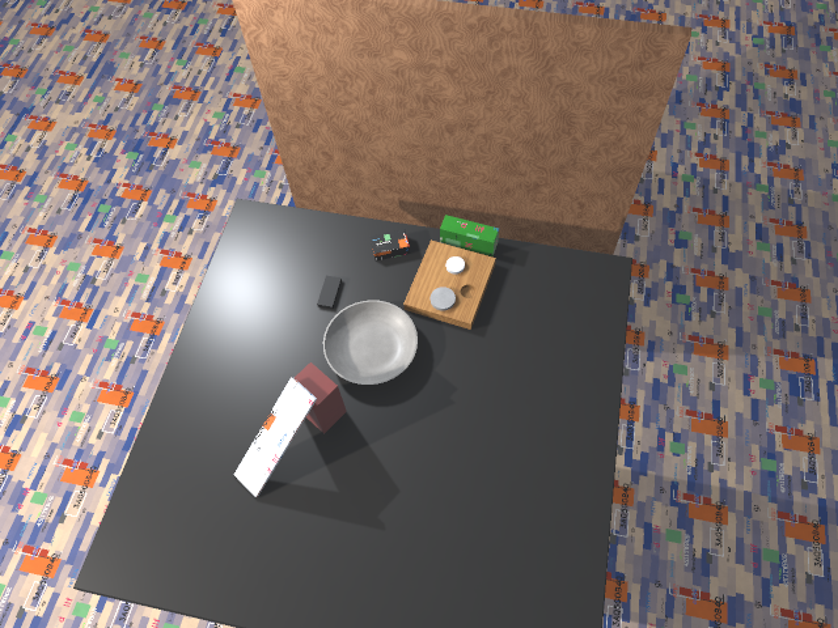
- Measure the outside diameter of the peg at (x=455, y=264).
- 0.034 m
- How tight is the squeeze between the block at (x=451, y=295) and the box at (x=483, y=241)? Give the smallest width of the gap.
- 0.013 m
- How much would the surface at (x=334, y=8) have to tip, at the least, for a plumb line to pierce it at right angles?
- 90 degrees
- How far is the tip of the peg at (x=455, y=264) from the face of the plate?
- 0.008 m
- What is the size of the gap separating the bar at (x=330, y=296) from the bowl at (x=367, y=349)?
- 0.033 m
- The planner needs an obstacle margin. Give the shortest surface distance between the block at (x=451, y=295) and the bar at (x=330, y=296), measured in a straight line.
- 0.128 m
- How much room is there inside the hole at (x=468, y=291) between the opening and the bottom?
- 0.009 m
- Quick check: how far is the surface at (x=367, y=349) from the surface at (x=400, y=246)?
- 0.213 m
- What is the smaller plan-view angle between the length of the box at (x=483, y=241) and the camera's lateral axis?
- 19 degrees
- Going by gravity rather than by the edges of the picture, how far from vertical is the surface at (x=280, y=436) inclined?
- 53 degrees
